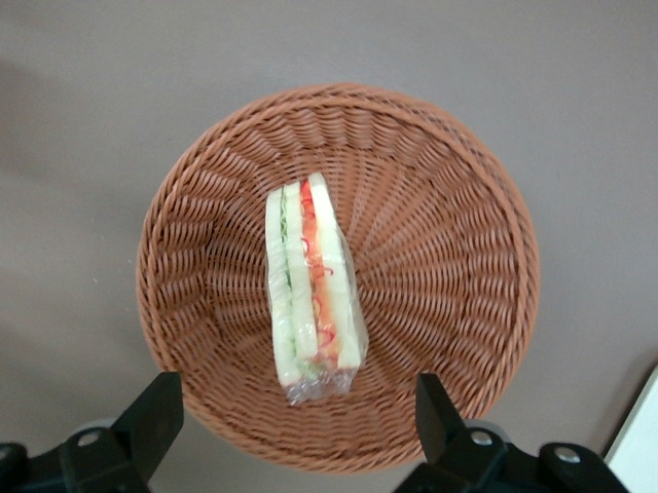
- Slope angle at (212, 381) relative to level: 57°
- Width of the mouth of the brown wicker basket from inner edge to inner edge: 27 centimetres
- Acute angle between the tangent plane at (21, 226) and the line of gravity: 90°
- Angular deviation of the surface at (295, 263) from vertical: 44°
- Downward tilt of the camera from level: 81°
